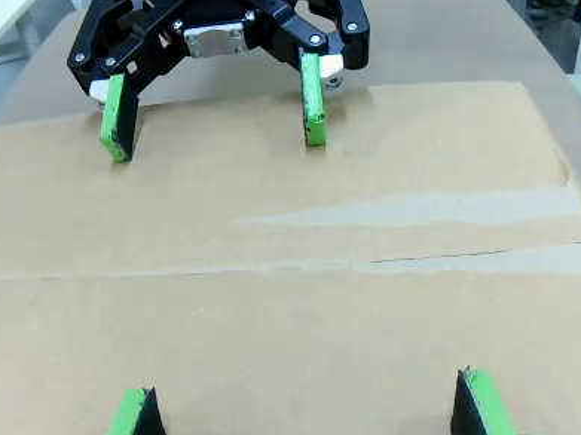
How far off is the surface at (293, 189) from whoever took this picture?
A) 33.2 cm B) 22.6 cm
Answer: B
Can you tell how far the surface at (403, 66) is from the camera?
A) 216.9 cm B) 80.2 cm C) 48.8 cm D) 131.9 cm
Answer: C
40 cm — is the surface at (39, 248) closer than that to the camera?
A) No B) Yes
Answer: B
